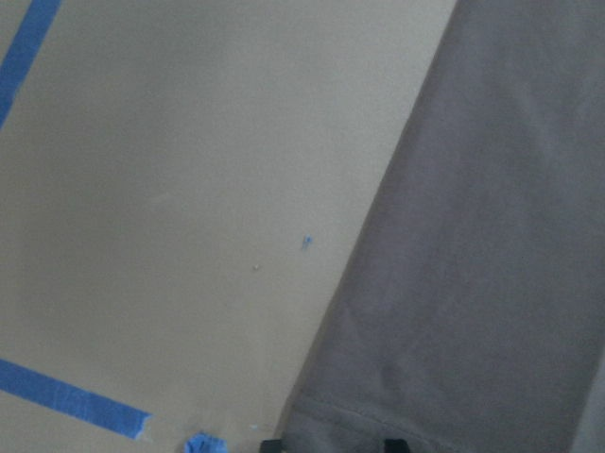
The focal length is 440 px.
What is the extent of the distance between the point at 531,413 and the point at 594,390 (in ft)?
0.089

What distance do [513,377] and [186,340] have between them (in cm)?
12.5

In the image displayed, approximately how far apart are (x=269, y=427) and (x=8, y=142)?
14.3 cm

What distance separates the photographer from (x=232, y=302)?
16.4 centimetres

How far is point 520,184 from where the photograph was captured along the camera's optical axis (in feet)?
0.570

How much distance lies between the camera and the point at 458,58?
0.176 meters

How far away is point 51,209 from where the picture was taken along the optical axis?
0.161 meters

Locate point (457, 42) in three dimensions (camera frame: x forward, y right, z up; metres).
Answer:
(0.176, 0.062, 0.075)

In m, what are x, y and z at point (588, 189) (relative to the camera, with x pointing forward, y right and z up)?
(0.176, 0.114, 0.016)

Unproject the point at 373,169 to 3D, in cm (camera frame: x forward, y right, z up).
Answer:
(17.1, 2.7, 2.3)

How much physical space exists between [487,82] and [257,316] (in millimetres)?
129

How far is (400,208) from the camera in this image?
170 mm

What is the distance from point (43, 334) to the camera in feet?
0.519

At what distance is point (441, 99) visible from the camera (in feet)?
0.571

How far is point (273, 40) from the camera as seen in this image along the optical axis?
171 mm

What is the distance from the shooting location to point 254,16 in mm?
171

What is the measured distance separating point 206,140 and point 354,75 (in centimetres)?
6.3

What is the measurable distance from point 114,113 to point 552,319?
18.6 cm
